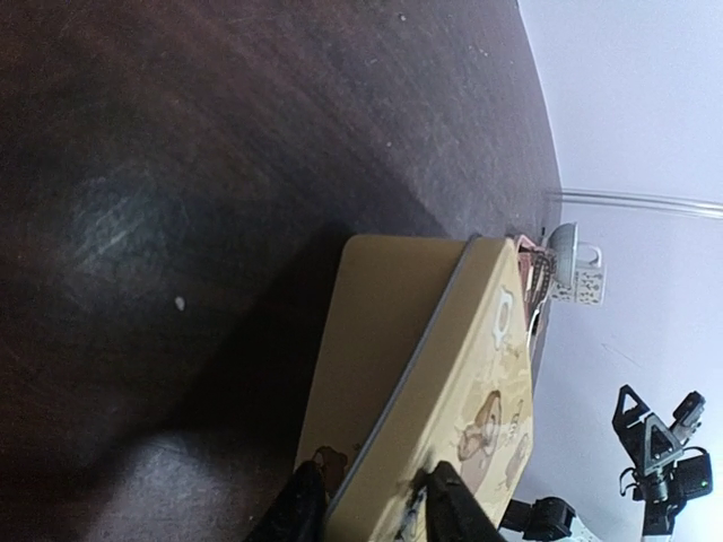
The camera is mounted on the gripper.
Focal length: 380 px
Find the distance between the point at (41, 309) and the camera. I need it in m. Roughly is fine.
About 0.06 meters

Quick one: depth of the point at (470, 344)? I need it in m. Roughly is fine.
About 0.11 meters

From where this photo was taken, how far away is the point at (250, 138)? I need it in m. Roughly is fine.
About 0.10 meters

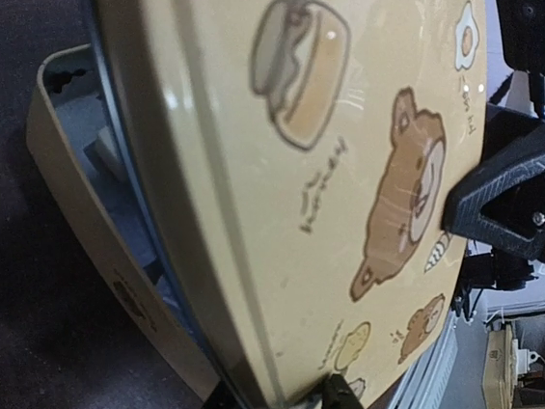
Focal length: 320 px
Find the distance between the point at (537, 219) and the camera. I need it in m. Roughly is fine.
About 0.12 meters

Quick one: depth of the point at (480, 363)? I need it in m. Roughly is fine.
About 0.59 meters

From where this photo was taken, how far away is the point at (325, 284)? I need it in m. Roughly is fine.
About 0.07 meters

